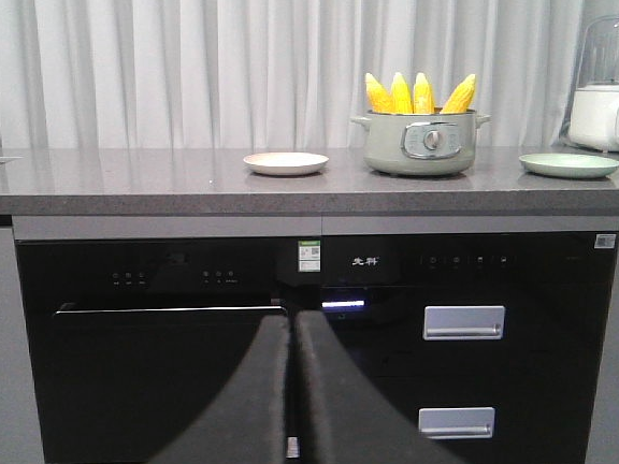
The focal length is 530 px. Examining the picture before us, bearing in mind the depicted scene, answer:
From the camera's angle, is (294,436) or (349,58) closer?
(294,436)

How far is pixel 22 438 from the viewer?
1.11 meters

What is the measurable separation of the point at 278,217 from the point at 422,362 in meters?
0.43

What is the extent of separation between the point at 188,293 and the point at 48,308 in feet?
0.89

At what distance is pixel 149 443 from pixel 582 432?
929mm

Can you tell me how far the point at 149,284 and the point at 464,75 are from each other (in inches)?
42.82

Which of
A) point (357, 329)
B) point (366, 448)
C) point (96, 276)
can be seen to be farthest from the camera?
point (357, 329)

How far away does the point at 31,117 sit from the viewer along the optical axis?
1555 millimetres

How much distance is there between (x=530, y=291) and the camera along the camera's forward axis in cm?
109.2

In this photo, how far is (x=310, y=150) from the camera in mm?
1540

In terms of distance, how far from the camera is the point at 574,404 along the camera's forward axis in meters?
1.18

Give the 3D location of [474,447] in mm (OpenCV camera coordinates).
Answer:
(356, 467, 1194)

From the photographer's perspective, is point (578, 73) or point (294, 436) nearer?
point (294, 436)

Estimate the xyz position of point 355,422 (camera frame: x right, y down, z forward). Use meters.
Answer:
(0.006, 0.026, 0.076)

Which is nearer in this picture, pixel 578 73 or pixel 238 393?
pixel 238 393

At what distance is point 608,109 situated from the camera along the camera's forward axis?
1426mm

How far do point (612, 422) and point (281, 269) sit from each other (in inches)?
31.38

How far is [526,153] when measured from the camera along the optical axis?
1.48 m

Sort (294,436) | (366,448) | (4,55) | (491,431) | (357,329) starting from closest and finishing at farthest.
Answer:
(366,448) → (294,436) → (357,329) → (491,431) → (4,55)

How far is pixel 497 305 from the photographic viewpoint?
43.19 inches

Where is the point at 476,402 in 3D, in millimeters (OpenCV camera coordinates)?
(352, 360, 1160)

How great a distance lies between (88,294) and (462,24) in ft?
4.01

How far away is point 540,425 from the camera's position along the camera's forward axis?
1187 mm
